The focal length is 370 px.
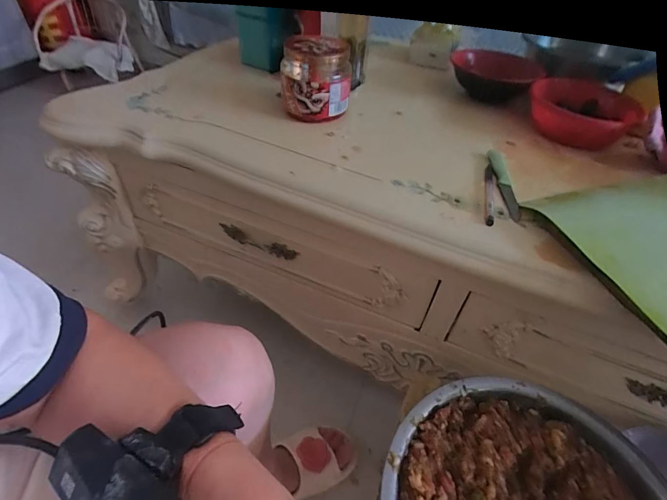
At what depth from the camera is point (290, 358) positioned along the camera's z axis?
0.847 metres

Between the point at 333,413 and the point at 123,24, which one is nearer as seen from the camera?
the point at 333,413

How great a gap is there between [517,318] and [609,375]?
13.4cm

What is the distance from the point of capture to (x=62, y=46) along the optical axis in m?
1.562

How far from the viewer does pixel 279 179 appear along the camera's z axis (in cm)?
49.4

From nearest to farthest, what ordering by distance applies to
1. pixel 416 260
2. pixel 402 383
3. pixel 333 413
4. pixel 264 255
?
pixel 416 260 < pixel 264 255 < pixel 402 383 < pixel 333 413

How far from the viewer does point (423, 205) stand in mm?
465

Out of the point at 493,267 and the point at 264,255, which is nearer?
the point at 493,267

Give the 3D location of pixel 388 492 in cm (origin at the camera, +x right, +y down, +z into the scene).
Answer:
(4.6, 20.3, 31.2)

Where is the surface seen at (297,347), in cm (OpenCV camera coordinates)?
(-8.2, 22.0, 84.8)

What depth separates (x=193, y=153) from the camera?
0.532 m

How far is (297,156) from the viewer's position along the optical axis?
1.734 ft

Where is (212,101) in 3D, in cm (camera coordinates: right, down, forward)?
(-22.1, -27.2, 68.7)

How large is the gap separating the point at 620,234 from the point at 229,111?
0.616 meters

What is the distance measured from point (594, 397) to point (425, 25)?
77.4cm

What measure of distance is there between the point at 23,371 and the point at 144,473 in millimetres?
92

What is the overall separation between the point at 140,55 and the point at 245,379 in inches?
75.01

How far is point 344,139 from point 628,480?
1.653ft

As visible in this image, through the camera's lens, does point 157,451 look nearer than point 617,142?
Yes

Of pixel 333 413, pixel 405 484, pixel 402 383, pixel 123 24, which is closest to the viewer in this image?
pixel 405 484

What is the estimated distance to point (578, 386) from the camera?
0.498 metres

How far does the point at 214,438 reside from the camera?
0.230 m

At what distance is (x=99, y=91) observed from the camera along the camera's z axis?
0.607m
